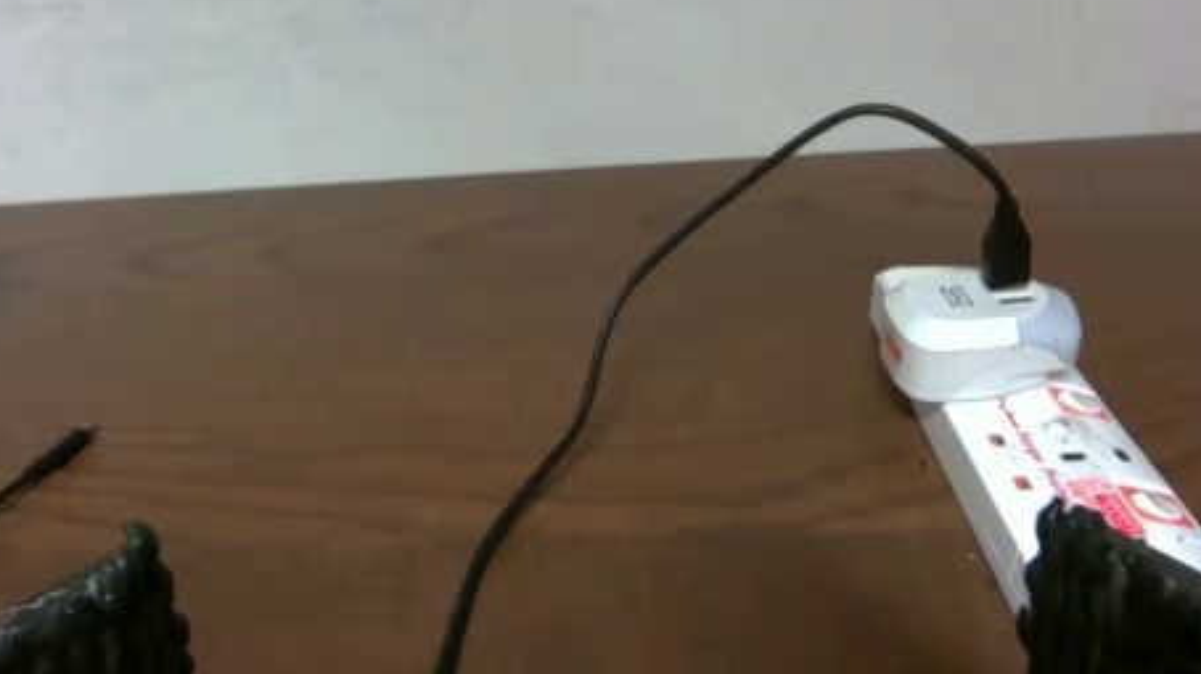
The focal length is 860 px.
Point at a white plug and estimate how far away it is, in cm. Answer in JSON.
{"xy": [977, 342], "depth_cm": 31.7}
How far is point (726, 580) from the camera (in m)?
0.298
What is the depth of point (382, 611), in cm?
29.7
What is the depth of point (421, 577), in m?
0.309
